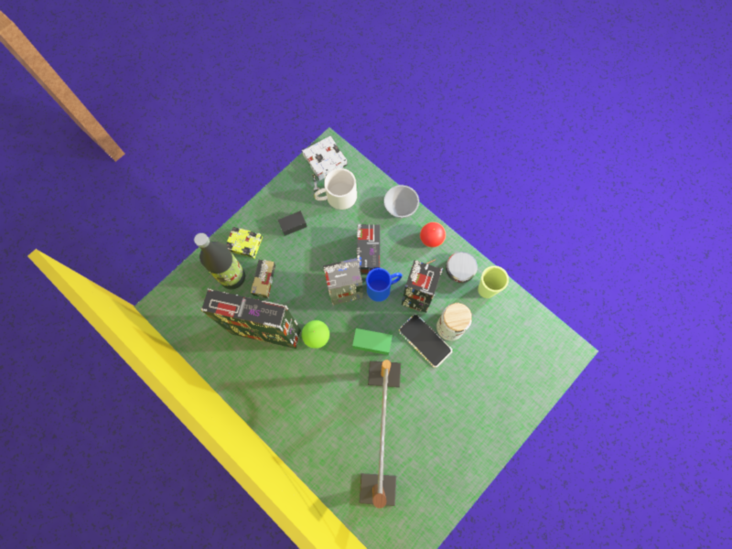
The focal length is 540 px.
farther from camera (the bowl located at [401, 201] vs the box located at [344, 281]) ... The bowl
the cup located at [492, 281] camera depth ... 1.53 metres
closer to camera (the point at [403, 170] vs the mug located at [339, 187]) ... The mug located at [339, 187]
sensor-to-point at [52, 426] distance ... 2.06 metres
